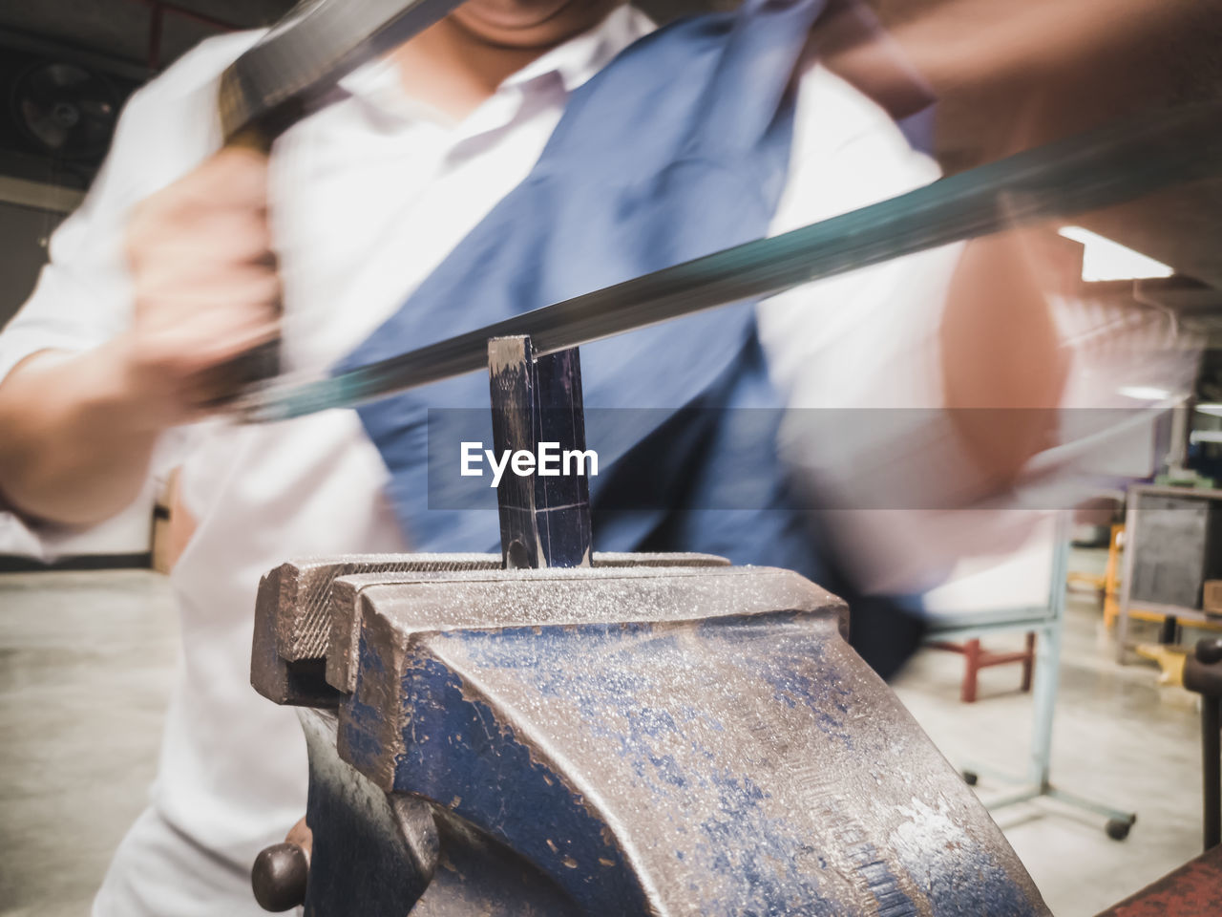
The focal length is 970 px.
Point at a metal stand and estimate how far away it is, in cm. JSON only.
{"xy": [1042, 699], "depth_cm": 321.8}
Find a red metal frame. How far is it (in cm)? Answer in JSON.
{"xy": [986, 660], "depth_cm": 412.8}
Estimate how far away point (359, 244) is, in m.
1.765
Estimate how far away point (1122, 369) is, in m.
1.607
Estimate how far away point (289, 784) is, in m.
1.721
